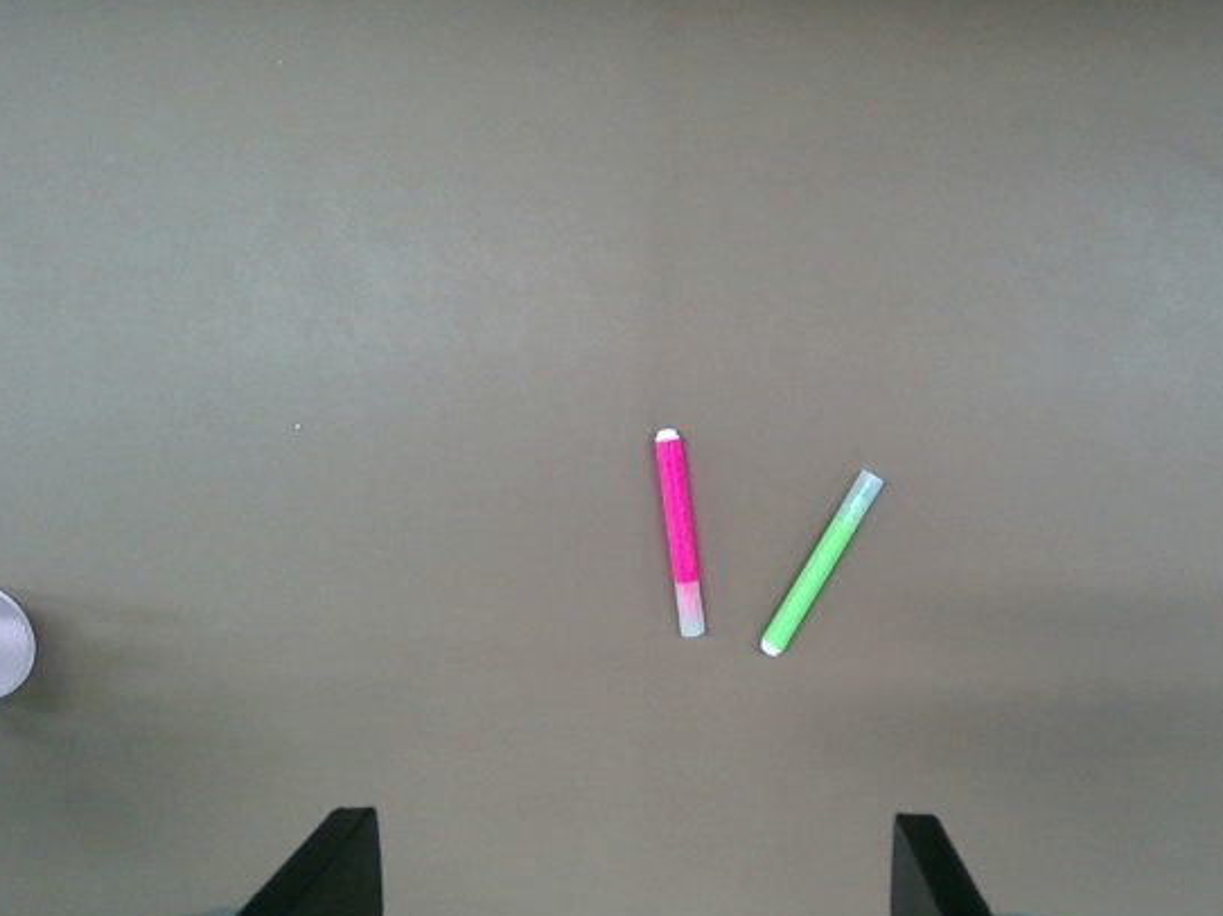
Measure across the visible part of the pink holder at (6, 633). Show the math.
Real span ≈ 6.6 cm
Edges: (6, 594), (6, 696)
Span in pixels = 696 - 594 = 102 px
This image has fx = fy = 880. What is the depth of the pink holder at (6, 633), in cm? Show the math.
Distance from the camera = focal length * real span / span in pixels = 880 * 6.6 / 102 = 56.9 cm
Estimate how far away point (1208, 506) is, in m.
0.552
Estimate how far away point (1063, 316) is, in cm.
53.9
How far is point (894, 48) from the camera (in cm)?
52.1
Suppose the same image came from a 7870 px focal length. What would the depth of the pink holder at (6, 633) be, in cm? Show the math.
Distance from the camera = focal length * real span / span in pixels = 7870 * 6.6 / 102 = 509.2 cm
